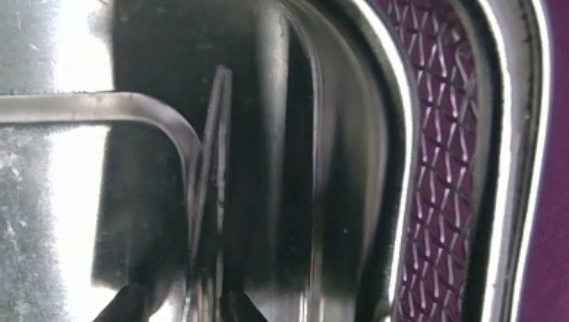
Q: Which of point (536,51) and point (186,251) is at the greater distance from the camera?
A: Point (186,251)
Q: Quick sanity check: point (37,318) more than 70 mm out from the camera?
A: Yes
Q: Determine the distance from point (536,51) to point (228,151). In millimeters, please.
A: 76 mm
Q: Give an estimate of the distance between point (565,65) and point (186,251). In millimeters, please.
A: 91 mm
